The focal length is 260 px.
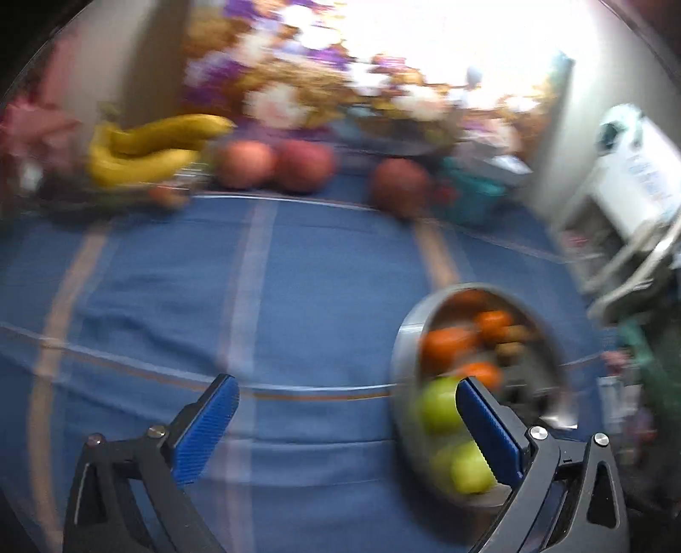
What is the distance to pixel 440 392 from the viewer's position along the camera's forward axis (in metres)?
0.18

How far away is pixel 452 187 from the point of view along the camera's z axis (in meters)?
0.32

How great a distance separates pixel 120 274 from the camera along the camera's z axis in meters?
0.20

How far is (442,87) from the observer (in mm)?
261

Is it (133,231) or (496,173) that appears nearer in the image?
(133,231)

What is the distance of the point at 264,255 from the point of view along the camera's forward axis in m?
0.25

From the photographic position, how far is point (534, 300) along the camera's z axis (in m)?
0.30

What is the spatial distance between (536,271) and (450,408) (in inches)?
12.60

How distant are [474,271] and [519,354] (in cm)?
11.6

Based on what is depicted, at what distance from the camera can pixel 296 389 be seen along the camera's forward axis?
7.26 inches

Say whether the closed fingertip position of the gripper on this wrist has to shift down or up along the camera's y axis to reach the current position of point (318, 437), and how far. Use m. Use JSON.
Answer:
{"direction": "down", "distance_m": 0.064}

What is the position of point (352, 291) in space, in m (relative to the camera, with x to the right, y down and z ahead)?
(0.007, -0.007, 0.242)

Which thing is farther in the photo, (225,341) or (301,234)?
(301,234)

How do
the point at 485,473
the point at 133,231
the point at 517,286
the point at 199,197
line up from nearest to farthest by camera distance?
the point at 485,473, the point at 133,231, the point at 199,197, the point at 517,286

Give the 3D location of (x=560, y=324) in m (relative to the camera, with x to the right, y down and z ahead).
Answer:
(0.318, 0.039, 0.288)

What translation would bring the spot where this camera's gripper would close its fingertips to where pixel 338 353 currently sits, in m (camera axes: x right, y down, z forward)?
(-0.005, 0.009, 0.077)

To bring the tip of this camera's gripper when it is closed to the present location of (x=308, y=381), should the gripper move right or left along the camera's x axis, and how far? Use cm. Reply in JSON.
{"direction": "left", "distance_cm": 2.7}

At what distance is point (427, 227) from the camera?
0.32 metres

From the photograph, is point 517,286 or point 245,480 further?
point 517,286

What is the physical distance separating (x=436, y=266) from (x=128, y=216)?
15.39 inches

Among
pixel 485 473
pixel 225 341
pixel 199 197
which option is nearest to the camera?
pixel 485 473

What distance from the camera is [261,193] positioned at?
29.8 cm

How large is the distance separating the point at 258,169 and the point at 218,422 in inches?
11.57

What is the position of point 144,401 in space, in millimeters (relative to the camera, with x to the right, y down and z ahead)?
(-156, 80, 147)

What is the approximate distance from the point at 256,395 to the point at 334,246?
0.17 meters

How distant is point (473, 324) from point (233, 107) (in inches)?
16.12

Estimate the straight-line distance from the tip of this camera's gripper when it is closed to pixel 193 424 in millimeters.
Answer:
80
